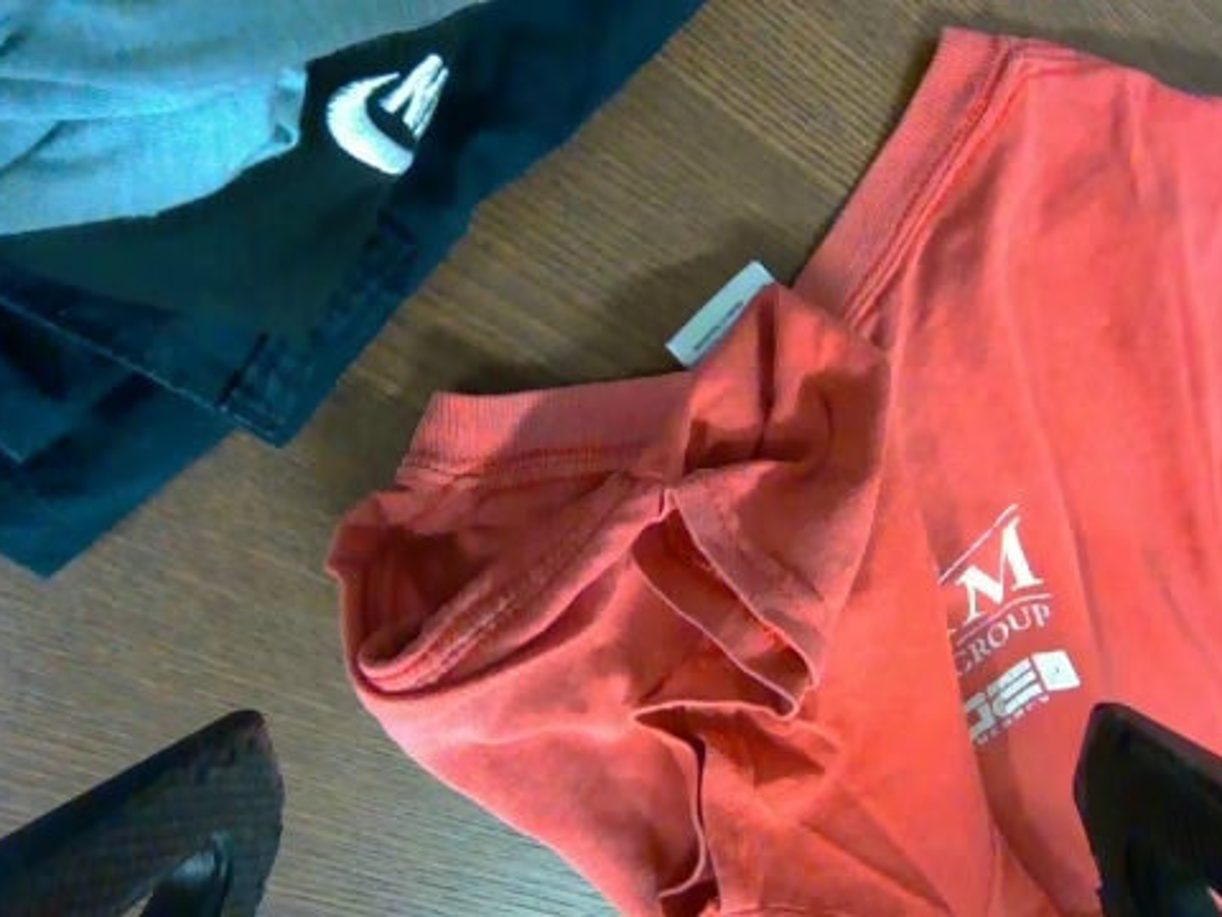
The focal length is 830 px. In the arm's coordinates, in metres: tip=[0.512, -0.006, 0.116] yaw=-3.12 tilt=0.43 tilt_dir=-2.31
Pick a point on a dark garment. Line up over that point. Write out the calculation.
Dark garment: at (57, 390)
Where the gripper would land: (546, 543)
Error right in the picture ≈ -0.093 m
Error up in the picture ≈ 0.036 m
Picture right, in the arm's axes = (cos(yaw), sin(yaw)) = (cos(-3.12), sin(-3.12)) = (-1.000, -0.022)
Picture up, in the arm's axes = (-sin(yaw), cos(yaw)) = (0.022, -1.000)
Move = error right × picture right + error up × picture up = -0.093 × (-1.000, -0.022) + 0.036 × (0.022, -1.000) = (0.094, -0.034) m
Target = tip + move = (0.512, -0.006) + (0.094, -0.034) = (0.606, -0.040) m
Distance to move = √(0.094² + (-0.034)²) = 0.100 m
Already lined up (within 0.02 m)? 0.100 ≥ 0.02, so no
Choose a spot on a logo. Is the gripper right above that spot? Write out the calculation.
Logo: at (362, 138)
Where the gripper would land: (546, 543)
Error right in the picture ≈ -0.034 m
Error up in the picture ≈ 0.082 m
Picture right, in the arm's axes = (cos(yaw), sin(yaw)) = (cos(-3.12), sin(-3.12)) = (-1.000, -0.022)
Picture up, in the arm's axes = (-sin(yaw), cos(yaw)) = (0.022, -1.000)
Move = error right × picture right + error up × picture up = -0.034 × (-1.000, -0.022) + 0.082 × (0.022, -1.000) = (0.036, -0.081) m
Target = tip + move = (0.512, -0.006) + (0.036, -0.081) = (0.548, -0.087) m
Distance to move = √(0.036² + (-0.081)²) = 0.089 m
Lined up (within 0.02 m)? 0.089 ≥ 0.02, so no
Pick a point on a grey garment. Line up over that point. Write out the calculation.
Grey garment: at (67, 113)
Where the gripper would land: (546, 543)
Error right in the picture ≈ -0.072 m
Error up in the picture ≈ 0.078 m
Picture right, in the arm's axes = (cos(yaw), sin(yaw)) = (cos(-3.12), sin(-3.12)) = (-1.000, -0.022)
Picture up, in the arm's axes = (-sin(yaw), cos(yaw)) = (0.022, -1.000)
Move = error right × picture right + error up × picture up = -0.072 × (-1.000, -0.022) + 0.078 × (0.022, -1.000) = (0.074, -0.076) m
Target = tip + move = (0.512, -0.006) + (0.074, -0.076) = (0.586, -0.082) m
Distance to move = √(0.074² + (-0.076)²) = 0.106 m
Already lined up (within 0.02 m)? 0.106 ≥ 0.02, so no
